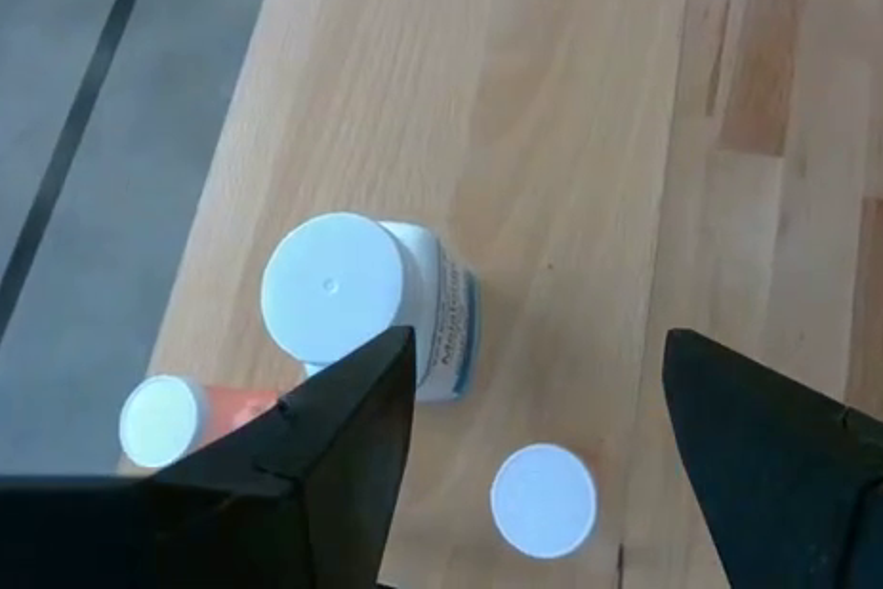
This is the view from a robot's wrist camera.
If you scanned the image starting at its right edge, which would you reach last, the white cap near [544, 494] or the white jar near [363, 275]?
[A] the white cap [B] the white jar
B
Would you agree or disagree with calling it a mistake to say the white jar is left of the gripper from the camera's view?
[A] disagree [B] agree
A
